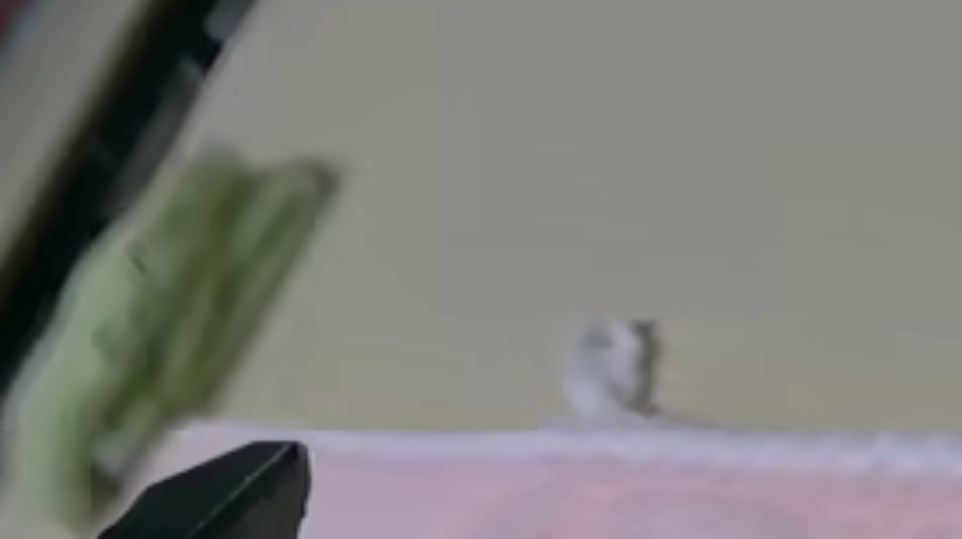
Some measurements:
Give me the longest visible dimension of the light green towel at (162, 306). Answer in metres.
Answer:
around 0.166 m
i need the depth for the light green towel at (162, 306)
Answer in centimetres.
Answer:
That's 55.2 cm.
